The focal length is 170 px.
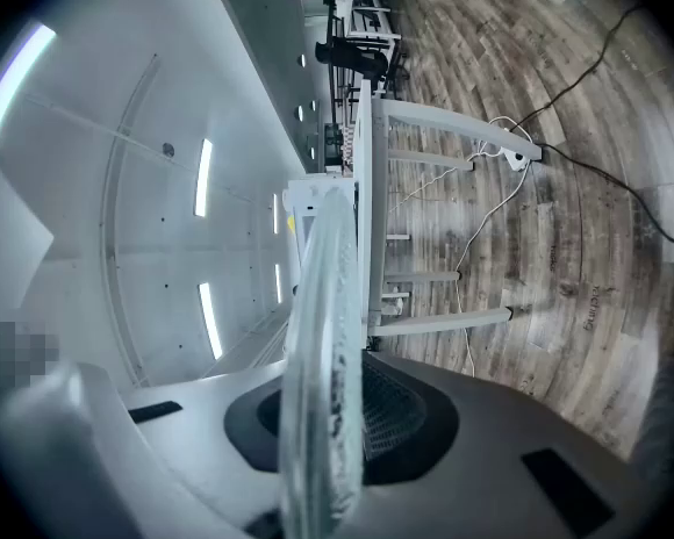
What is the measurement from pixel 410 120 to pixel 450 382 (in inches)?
24.05

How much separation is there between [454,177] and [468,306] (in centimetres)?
89.7

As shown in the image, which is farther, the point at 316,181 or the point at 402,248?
the point at 402,248

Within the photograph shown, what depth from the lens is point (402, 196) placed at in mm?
2078

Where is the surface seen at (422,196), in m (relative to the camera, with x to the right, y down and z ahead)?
(0.841, -0.724, 1.561)

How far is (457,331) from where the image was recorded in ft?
3.46

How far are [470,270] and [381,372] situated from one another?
1.20 meters

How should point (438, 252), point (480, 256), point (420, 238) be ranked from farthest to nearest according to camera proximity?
point (420, 238), point (438, 252), point (480, 256)

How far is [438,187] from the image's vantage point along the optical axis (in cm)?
124.8

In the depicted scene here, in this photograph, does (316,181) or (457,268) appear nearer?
(316,181)

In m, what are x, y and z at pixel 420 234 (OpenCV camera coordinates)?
(0.849, -0.366, 1.675)

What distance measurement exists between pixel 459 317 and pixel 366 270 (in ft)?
1.58

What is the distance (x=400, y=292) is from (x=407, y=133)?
2.01 meters

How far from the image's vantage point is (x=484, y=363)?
758 millimetres

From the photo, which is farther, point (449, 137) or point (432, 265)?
point (432, 265)

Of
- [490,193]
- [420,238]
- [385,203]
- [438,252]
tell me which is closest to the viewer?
[385,203]

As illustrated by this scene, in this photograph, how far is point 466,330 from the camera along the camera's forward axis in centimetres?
95.4

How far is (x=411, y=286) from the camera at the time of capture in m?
1.94

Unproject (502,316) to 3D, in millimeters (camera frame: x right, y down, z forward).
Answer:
(773, 219, 616)

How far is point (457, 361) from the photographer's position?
3.296 ft

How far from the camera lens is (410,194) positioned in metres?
1.82

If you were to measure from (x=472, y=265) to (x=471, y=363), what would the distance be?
2.057 feet

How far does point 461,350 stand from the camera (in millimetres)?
977
